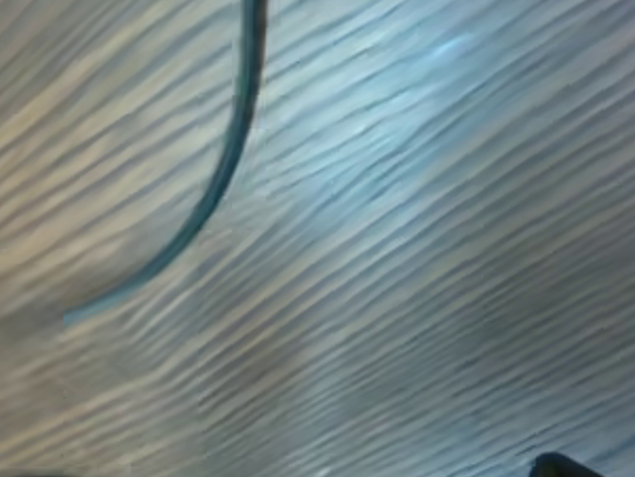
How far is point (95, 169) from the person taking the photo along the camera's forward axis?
0.200 metres

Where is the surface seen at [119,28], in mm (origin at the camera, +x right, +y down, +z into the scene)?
(-58, -62, 194)

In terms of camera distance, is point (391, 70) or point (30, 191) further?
point (30, 191)

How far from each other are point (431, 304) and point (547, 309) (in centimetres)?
2.7

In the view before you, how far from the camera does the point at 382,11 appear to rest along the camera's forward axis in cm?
18.2

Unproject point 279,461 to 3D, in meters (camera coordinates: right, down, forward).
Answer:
(-0.012, 0.064, 0.199)

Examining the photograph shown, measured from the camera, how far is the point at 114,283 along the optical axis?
7.97 inches

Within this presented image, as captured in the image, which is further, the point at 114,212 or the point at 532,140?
the point at 114,212

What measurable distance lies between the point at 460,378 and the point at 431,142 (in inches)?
2.44

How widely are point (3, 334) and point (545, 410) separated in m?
0.162

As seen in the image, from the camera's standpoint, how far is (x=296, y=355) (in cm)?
19.5

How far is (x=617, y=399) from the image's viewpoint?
183 mm

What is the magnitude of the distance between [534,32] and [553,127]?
23 millimetres

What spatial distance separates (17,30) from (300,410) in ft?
0.470

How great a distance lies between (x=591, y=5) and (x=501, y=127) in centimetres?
3.4

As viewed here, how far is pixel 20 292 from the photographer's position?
0.684 ft

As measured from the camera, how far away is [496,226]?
0.601ft

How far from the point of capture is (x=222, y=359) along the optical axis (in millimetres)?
199

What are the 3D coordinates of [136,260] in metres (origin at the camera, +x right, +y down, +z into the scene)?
(-0.055, 0.007, 0.200)

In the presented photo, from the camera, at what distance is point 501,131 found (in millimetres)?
181

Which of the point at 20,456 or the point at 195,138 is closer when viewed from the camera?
the point at 195,138
